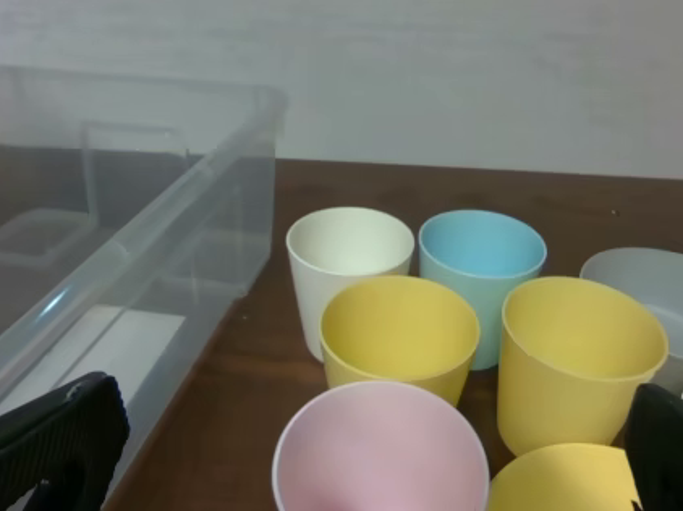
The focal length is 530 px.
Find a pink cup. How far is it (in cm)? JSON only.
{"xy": [381, 460], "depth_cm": 23.0}
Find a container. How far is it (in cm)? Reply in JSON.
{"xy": [65, 190], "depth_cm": 46.6}
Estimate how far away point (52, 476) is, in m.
0.076
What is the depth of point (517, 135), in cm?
58.5
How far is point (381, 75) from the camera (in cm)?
56.2
